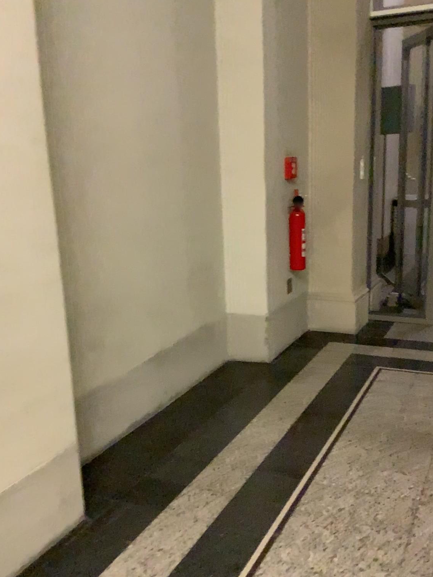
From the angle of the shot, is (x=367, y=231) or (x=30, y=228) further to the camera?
(x=367, y=231)

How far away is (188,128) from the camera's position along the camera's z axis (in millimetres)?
3289

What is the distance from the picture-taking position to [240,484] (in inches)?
93.3

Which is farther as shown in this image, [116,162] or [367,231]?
[367,231]

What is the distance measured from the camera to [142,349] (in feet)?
9.74

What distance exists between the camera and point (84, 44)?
8.07 ft

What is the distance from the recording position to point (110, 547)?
199 cm

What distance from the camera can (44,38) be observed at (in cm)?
191

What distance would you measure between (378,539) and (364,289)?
2.64 meters

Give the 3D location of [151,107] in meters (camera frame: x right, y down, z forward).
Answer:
(-0.31, -0.86, 2.93)

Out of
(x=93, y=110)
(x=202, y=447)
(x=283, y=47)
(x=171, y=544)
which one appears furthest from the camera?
(x=283, y=47)

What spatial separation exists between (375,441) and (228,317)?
4.52 feet

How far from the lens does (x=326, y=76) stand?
13.7 ft

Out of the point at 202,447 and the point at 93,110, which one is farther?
the point at 202,447

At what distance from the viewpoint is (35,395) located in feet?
6.34

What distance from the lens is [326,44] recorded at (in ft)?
13.5

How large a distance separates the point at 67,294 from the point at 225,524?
42.6 inches

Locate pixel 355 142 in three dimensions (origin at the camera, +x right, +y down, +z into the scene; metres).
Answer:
(0.97, -1.02, 4.26)

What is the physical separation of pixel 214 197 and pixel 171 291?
736 mm

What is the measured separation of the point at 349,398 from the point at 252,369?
0.72 meters

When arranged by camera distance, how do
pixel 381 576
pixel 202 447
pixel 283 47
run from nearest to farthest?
pixel 381 576 → pixel 202 447 → pixel 283 47

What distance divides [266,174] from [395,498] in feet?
6.74

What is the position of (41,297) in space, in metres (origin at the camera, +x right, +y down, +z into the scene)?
(-0.55, 0.03, 1.93)
